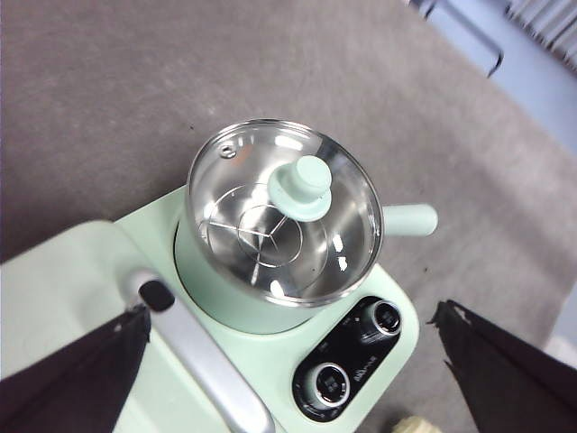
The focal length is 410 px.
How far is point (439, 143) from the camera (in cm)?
64.3
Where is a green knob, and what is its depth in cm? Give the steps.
Pixel: (301, 187)
Edge pixels: (299, 158), (299, 221)
Span in the image = 221 - 158 = 63 px
True span ≈ 4.4 cm
Distance = focal length · true span / span in the image = 410 · 4.4 / 63 = 28.6 cm
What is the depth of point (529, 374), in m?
0.081
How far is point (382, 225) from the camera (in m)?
0.331
